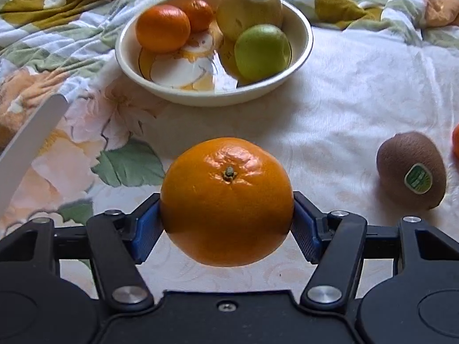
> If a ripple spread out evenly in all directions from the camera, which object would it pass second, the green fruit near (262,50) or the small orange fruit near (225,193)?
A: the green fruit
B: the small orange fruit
A
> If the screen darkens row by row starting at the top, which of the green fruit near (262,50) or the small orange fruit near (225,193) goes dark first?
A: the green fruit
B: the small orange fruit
A
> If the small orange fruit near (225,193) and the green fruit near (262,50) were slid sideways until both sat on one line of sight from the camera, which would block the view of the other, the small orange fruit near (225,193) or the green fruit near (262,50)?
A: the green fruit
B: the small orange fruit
B
